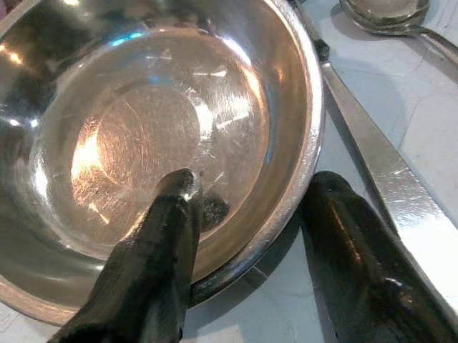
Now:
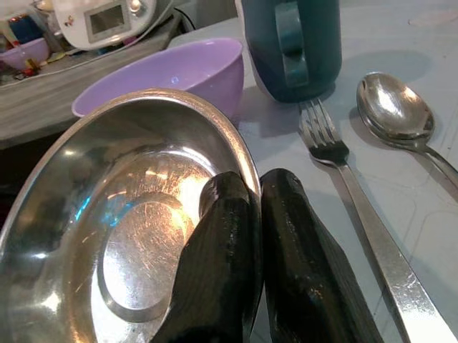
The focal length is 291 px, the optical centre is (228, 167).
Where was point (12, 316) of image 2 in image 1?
out of view
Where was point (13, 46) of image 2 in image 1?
out of view
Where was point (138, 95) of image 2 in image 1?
out of view
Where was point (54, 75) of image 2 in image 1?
hidden
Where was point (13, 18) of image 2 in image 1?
out of view
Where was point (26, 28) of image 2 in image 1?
out of view
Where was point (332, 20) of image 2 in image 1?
out of view
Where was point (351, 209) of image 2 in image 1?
[331, 109]
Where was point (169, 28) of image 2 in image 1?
out of view
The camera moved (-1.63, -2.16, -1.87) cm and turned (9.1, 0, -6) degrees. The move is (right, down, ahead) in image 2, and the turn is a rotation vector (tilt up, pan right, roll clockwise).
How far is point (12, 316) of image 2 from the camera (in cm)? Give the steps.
In image 1: out of view, so can't triangulate
Estimated depth ≈ 13.7 cm
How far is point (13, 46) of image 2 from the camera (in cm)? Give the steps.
In image 1: out of view, so can't triangulate
Estimated depth ≈ 98.0 cm
